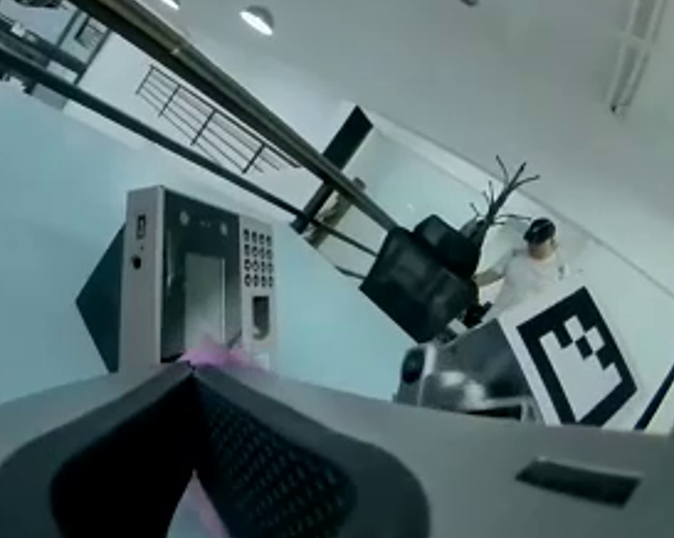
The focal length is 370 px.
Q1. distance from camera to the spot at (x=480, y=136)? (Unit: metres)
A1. 4.457 m

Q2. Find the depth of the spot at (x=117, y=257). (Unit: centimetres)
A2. 21.0 cm

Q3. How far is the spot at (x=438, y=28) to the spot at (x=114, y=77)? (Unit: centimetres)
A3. 574.2 cm

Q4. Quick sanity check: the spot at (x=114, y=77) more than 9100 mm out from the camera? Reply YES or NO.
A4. NO

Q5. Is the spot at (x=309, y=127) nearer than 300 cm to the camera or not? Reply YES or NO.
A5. NO

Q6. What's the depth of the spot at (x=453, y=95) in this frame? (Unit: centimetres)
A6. 419.6 cm

